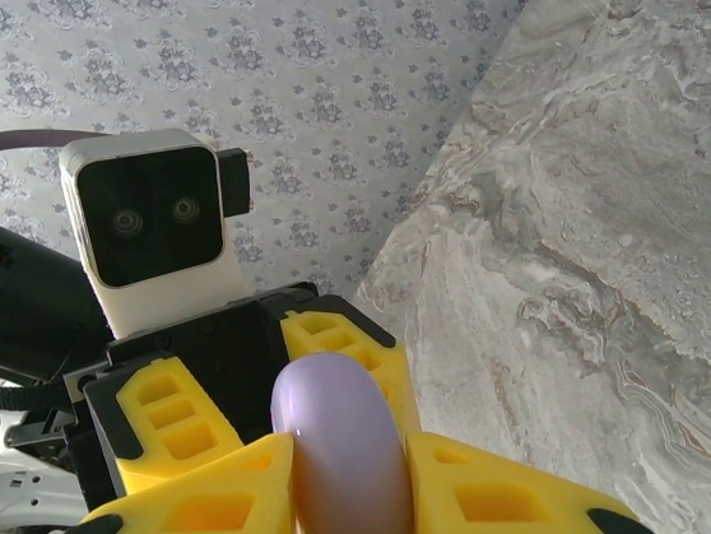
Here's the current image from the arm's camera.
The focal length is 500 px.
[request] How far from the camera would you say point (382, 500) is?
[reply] 8.1 cm
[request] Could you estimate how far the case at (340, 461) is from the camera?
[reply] 8.2 cm
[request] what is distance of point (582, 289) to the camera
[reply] 41.6 cm
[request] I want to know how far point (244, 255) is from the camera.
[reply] 72.9 cm
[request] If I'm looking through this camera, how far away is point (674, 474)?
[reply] 30.3 cm
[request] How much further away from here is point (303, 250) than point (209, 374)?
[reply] 58.7 cm
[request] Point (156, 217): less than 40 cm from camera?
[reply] yep
